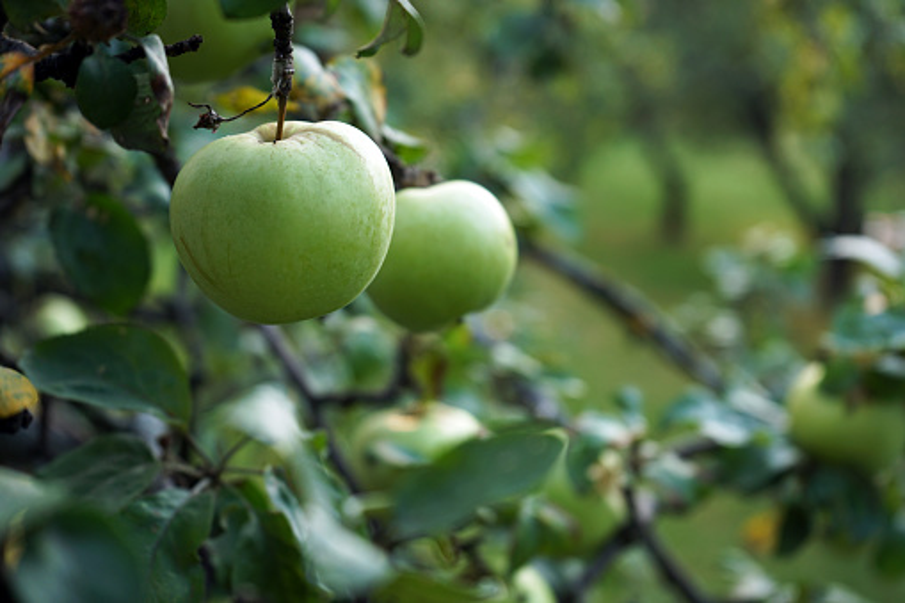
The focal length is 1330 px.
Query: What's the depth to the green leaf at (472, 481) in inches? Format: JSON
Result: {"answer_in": 19}
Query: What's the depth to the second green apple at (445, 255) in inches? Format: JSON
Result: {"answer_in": 23}
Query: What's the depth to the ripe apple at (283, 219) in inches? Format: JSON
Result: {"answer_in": 18}
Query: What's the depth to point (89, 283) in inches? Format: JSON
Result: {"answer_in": 27}
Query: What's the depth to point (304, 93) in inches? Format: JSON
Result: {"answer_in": 22}
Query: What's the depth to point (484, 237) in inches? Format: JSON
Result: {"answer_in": 23}
